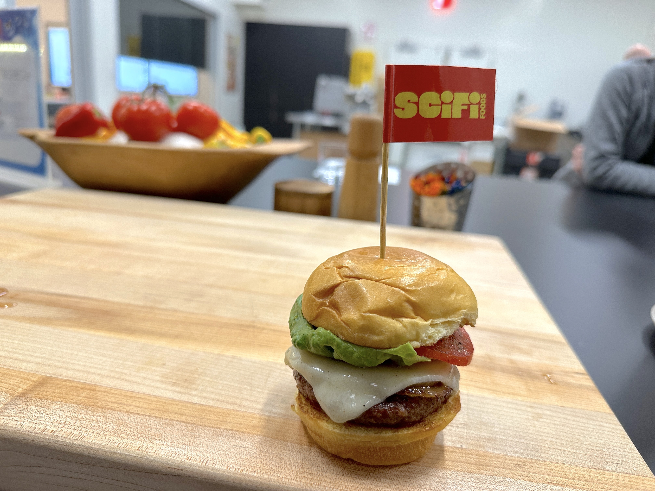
**Estimate the distance between the camera and the slider burger at column 380, row 353. I need it in centimetres.**
21.8 cm, roughly.

**What's the range from the camera to the top bun at column 388, row 298 (centimetres)?**
Looks like 22.0 cm.

**What's the span of the top bun at column 388, row 298 along its longest direction (centimetres)?**
7.4 cm or so.

**With the gripper opened to 4 cm, will the slider burger at column 380, row 353 fit between the fingers? (yes/no)**
no

